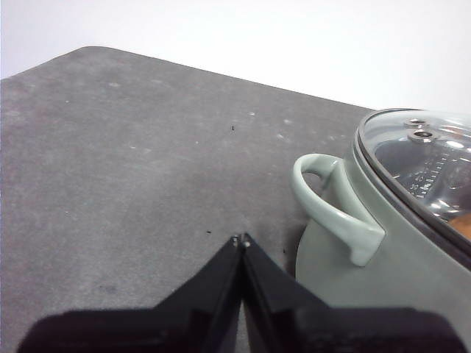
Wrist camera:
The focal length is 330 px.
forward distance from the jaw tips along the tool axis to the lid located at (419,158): 6 inches
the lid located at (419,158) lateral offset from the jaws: right: 6 inches
